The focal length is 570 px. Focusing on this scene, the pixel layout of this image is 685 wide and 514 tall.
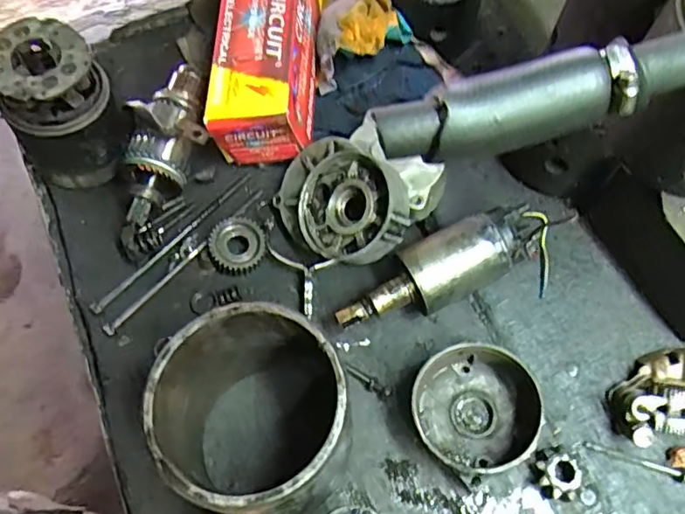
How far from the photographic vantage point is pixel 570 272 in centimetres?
44.0

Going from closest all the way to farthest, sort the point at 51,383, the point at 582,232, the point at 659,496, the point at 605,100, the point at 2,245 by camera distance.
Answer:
the point at 605,100 < the point at 659,496 < the point at 582,232 < the point at 51,383 < the point at 2,245

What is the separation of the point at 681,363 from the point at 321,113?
1.119ft

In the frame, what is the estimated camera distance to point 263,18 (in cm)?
45.5

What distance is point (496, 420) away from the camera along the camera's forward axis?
39.1 cm

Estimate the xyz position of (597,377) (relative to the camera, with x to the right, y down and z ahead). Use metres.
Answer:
(0.181, 0.085, 0.408)

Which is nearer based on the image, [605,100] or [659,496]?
[605,100]

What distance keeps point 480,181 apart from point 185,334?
0.28m

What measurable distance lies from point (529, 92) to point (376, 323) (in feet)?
0.83

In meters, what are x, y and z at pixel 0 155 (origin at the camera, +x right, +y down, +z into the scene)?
(-0.865, -0.257, 1.449)

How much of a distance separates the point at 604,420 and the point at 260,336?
242 millimetres

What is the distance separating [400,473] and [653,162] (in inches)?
9.78

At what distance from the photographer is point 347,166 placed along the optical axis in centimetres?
43.2

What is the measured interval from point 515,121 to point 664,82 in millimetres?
61

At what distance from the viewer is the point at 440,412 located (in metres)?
0.40

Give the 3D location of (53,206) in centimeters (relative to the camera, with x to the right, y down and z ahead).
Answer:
(-24.6, -4.3, 48.9)

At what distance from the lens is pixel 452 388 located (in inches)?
15.88

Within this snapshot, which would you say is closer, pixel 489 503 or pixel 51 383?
pixel 489 503

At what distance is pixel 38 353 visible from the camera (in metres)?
1.24

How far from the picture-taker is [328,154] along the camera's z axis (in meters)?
0.43

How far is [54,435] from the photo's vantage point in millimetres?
1184

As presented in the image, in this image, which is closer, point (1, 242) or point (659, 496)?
point (659, 496)

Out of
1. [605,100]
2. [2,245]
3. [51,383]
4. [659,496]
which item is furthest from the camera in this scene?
[2,245]
